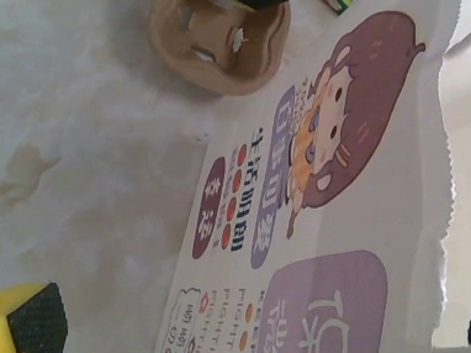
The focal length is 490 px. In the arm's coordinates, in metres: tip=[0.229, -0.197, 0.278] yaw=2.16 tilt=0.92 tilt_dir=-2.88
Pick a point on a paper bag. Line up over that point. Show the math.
Paper bag: pixel (371, 242)
Where the gripper would land: (112, 330)
Offset right in the image ≈ 0.041 m
Offset up in the image ≈ 0.020 m
Image right, in the arm's axes = (cos(yaw), sin(yaw)) = (cos(2.16), sin(2.16)) = (-0.556, 0.831)
Image up, in the arm's axes = (-sin(yaw), cos(yaw)) = (-0.831, -0.556)
Move = offset right * image right + offset up * image up = 0.041 * (-0.556, 0.831) + 0.020 * (-0.831, -0.556) = (-0.039, 0.023) m
New position = tip + move = (0.229, -0.197) + (-0.039, 0.023) = (0.190, -0.174) m
Length of the move = sqrt((-0.039)^2 + 0.023^2) = 0.045 m
Lined up before moving (within 0.02 m)? 0.045 >= 0.02, so no
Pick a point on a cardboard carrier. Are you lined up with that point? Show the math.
Cardboard carrier: pixel (217, 32)
Where the gripper would land: (112, 330)
Offset right in the image ≈ 0.055 m
Offset up in the image ≈ 0.234 m
Image right, in the arm's axes = (cos(yaw), sin(yaw)) = (cos(2.16), sin(2.16)) = (-0.556, 0.831)
Image up, in the arm's axes = (-sin(yaw), cos(yaw)) = (-0.831, -0.556)
Move = offset right * image right + offset up * image up = 0.055 * (-0.556, 0.831) + 0.234 * (-0.831, -0.556) = (-0.225, -0.084) m
New position = tip + move = (0.229, -0.197) + (-0.225, -0.084) = (0.004, -0.281) m
Length of the move = sqrt((-0.225)^2 + (-0.084)^2) = 0.240 m
Lined up (within 0.02 m)? 0.240 >= 0.02, so no
